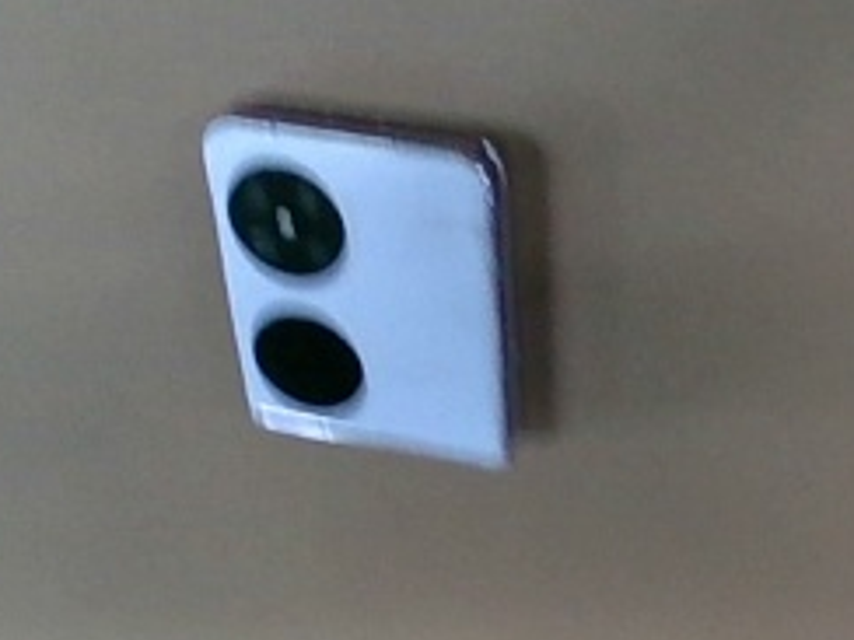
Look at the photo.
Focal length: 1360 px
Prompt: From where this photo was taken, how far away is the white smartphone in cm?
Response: 32.6

